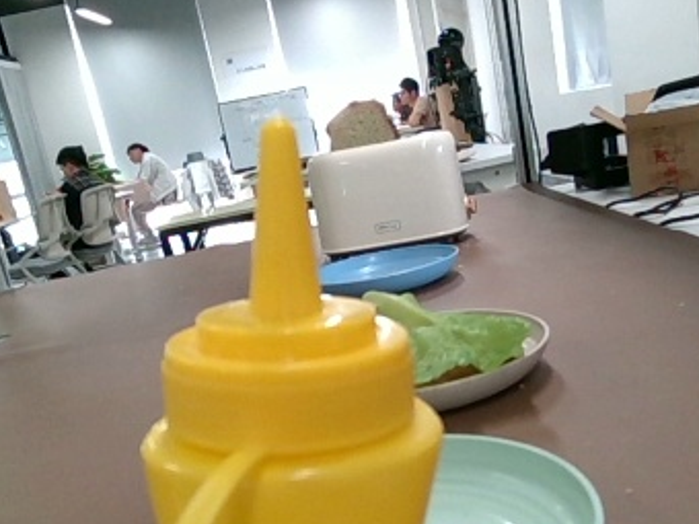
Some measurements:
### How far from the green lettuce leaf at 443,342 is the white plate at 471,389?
About 43 mm

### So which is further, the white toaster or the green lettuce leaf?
The white toaster

